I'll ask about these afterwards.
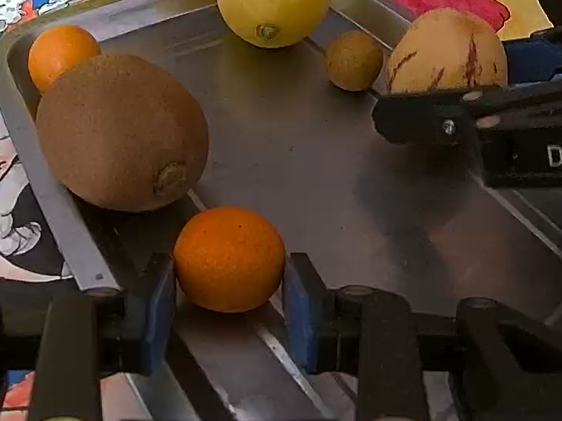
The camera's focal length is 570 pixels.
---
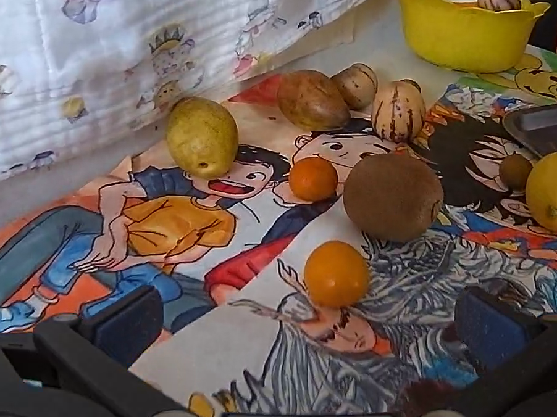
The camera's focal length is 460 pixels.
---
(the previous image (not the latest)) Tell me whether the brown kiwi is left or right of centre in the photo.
Left.
